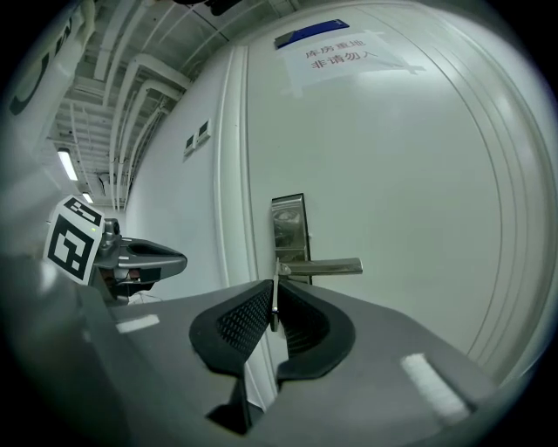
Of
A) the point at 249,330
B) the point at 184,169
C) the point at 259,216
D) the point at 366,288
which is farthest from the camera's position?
the point at 184,169

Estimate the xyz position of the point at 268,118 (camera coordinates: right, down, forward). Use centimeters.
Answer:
(-2.7, -25.1, 27.7)

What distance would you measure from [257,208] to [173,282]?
67.0 centimetres

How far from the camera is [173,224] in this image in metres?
0.526

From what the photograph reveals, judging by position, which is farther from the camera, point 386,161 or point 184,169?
point 184,169

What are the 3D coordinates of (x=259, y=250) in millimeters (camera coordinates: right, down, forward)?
(-44, 67, 289)

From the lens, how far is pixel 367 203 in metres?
0.190

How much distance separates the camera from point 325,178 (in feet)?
0.725

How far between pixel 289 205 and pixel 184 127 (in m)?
0.754

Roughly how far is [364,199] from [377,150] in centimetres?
9.0

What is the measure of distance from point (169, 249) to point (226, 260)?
158mm

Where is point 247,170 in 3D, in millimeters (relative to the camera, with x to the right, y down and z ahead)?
(-79, -122, 309)

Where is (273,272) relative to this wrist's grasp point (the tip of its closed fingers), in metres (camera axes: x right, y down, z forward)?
(-0.006, 0.059, 0.164)

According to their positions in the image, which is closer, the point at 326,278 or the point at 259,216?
the point at 326,278

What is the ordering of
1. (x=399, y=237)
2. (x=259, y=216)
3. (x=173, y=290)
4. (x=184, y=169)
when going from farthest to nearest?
(x=173, y=290) > (x=184, y=169) > (x=259, y=216) > (x=399, y=237)

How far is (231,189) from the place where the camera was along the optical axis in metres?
0.319

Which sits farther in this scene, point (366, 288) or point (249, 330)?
point (366, 288)

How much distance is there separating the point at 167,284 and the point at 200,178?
2.233ft

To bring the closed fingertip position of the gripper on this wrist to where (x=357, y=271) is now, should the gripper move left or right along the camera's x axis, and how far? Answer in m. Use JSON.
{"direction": "right", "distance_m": 0.108}

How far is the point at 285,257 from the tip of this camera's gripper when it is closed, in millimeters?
142

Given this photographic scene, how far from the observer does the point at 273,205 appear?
0.865 ft

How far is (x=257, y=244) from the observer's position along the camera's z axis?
29.1 cm

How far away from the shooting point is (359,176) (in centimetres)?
19.4

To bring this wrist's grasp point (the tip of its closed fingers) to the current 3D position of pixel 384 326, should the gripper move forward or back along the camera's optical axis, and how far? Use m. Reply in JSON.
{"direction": "back", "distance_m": 0.064}

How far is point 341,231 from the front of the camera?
0.210 metres

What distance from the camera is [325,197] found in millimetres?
222

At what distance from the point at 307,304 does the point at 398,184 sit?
22.5 centimetres
